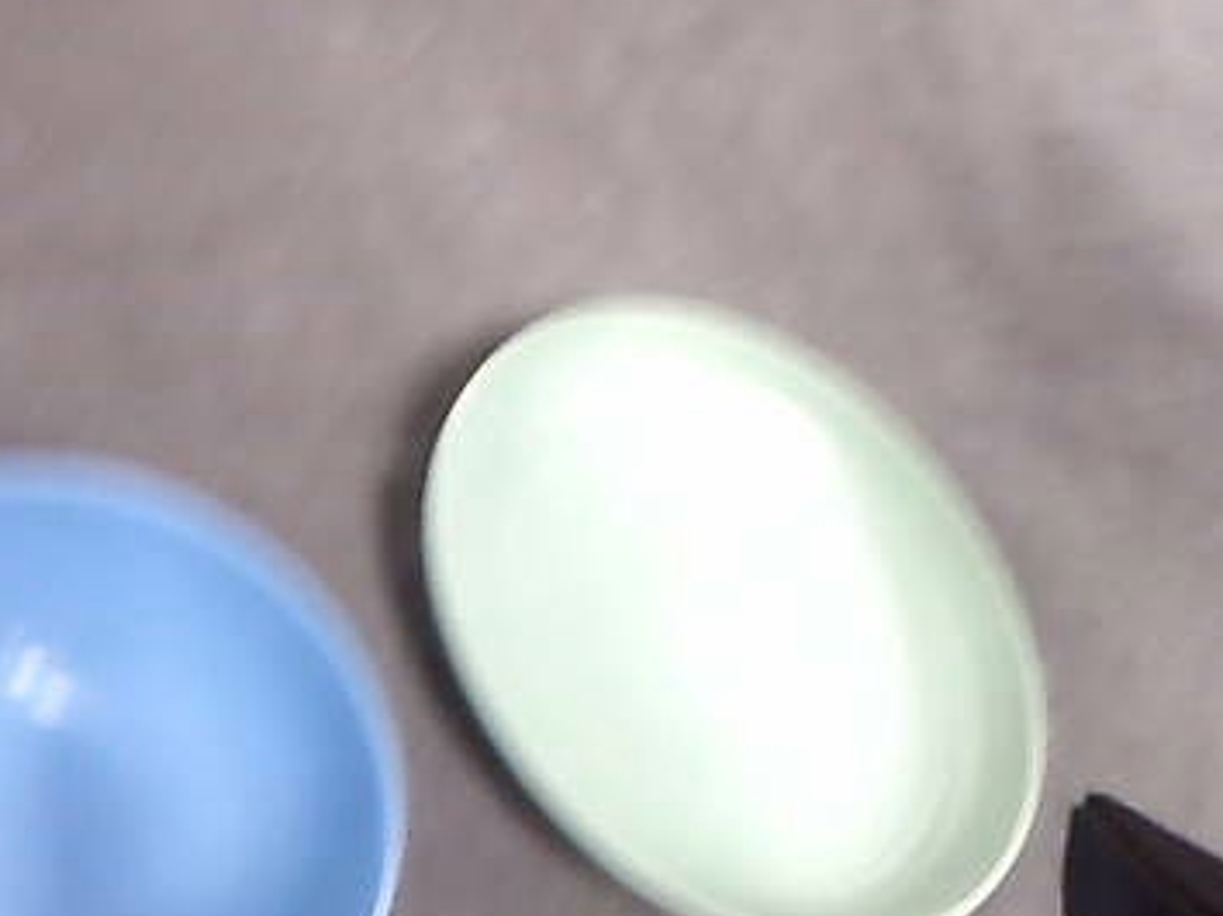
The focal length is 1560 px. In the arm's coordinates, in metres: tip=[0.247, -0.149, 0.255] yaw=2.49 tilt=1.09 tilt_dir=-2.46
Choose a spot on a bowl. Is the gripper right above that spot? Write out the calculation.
Bowl: at (36, 800)
Going straight down, the gripper lands: below the image
Gap right in the image ≈ -0.012 m
Gap up in the image ≈ 0.104 m
Image right, in the arm's axes = (cos(yaw), sin(yaw)) = (cos(2.49), sin(2.49)) = (-0.795, 0.606)
Image up, in the arm's axes = (-sin(yaw), cos(yaw)) = (-0.606, -0.795)
Move = gap right · image right + gap up · image up = -0.012 · (-0.795, 0.606) + 0.104 · (-0.606, -0.795) = (-0.053, -0.090) m
New position = tip + move = (0.247, -0.149) + (-0.053, -0.090) = (0.194, -0.239) m
Length of the move = √((-0.053)² + (-0.090)²) = 0.104 m
Lined up (within 0.02 m)? 0.104 ≥ 0.02, so no
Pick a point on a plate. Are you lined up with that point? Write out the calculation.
Plate: at (727, 627)
Going straight down, the gripper lands: below the image
Gap right in the image ≈ 0.170 m
Gap up in the image ≈ 0.198 m
Image right, in the arm's axes = (cos(yaw), sin(yaw)) = (cos(2.49), sin(2.49)) = (-0.795, 0.606)
Image up, in the arm's axes = (-sin(yaw), cos(yaw)) = (-0.606, -0.795)
Move = gap right · image right + gap up · image up = 0.170 · (-0.795, 0.606) + 0.198 · (-0.606, -0.795) = (-0.255, -0.054) m
New position = tip + move = (0.247, -0.149) + (-0.255, -0.054) = (-0.008, -0.203) m
Length of the move = √((-0.255)² + (-0.054)²) = 0.261 m
Lined up (within 0.02 m)? 0.261 ≥ 0.02, so no
